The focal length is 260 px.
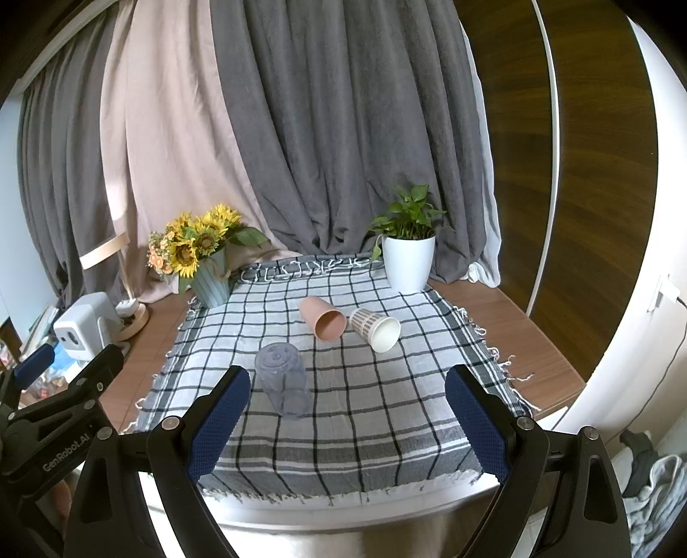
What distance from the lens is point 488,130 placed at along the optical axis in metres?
0.56

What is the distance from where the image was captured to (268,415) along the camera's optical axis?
15.76 inches

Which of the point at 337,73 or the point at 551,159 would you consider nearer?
the point at 551,159

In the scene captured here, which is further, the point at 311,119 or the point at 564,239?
the point at 311,119

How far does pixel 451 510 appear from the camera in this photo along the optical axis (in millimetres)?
445

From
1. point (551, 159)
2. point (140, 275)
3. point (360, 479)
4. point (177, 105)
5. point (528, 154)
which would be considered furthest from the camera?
point (140, 275)

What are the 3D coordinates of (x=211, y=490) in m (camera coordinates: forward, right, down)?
(0.345, -0.255, 0.367)

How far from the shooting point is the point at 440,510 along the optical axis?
450 millimetres

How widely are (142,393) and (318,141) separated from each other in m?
0.78

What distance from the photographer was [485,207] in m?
0.65

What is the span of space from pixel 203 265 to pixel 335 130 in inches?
19.61

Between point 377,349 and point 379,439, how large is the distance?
19.1 centimetres

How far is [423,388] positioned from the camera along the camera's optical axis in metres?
0.43

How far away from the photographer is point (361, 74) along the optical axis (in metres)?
0.55

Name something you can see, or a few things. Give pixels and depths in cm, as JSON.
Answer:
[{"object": "pink cup", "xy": [323, 319], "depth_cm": 57.7}, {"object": "patterned paper cup", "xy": [375, 328], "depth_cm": 49.2}]

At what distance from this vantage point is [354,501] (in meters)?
0.43

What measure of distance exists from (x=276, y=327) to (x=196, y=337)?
0.713ft

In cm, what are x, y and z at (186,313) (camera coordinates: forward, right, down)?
(68.9, -48.3, 5.7)
